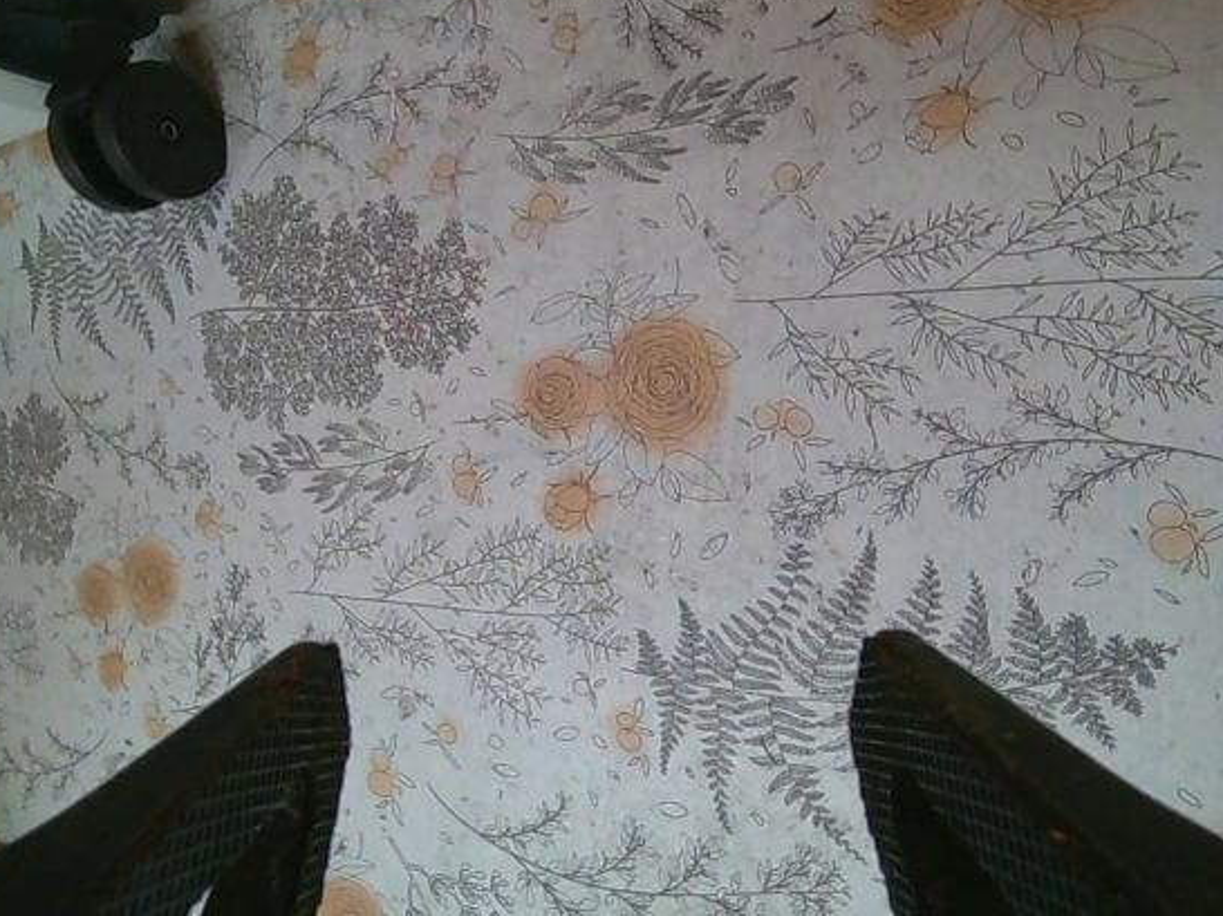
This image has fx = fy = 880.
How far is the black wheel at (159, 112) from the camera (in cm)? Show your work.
Real size ~ 5.7 cm
Opposite edges: (159, 61), (159, 200)
Size in the image = 200 - 61 = 139 px
Depth = focal length * real size / size in the image = 880 * 5.7 / 139 = 36.1 cm
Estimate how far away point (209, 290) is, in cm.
39.3
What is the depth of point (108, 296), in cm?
42.6
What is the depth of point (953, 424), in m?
0.254
